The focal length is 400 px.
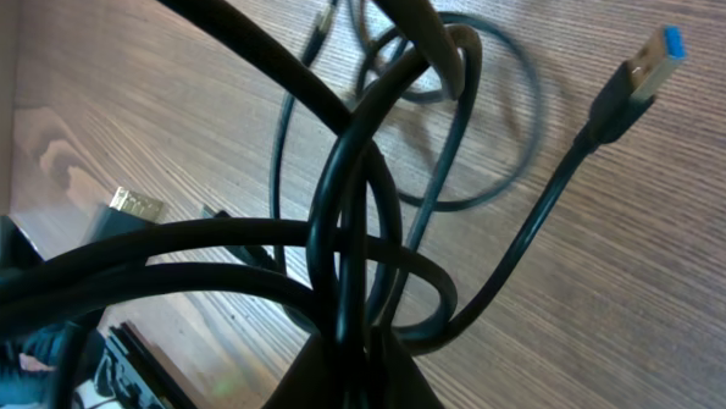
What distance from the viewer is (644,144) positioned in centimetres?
18.8

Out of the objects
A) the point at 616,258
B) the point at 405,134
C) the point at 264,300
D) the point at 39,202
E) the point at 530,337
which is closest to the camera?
the point at 616,258

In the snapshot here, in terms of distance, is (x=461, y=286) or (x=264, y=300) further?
(x=264, y=300)

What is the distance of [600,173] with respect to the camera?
19.8 centimetres

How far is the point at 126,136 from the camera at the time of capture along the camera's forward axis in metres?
0.439

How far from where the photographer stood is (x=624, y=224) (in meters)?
0.195

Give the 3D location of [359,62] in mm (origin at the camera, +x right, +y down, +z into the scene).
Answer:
(-3, -96, 266)

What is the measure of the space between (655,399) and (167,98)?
1.437 ft

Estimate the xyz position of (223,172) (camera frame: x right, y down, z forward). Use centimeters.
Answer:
(-12.5, -2.9, 35.3)

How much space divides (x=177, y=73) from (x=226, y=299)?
22.1cm

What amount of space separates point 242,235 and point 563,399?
0.713 feet

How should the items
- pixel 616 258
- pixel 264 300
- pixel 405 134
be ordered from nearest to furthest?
1. pixel 616 258
2. pixel 405 134
3. pixel 264 300

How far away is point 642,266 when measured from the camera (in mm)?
193

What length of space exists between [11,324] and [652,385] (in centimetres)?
24.9

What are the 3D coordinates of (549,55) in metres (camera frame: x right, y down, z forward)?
(0.097, -0.077, 0.205)

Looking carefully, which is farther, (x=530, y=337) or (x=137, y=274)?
(x=530, y=337)

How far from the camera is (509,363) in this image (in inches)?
9.16

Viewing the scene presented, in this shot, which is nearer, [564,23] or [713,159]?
[713,159]

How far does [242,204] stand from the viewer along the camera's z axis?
1.128ft

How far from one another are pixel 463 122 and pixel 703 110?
0.108 meters

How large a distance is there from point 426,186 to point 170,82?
0.287 metres

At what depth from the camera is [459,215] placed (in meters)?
0.240

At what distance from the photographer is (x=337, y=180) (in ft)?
0.268
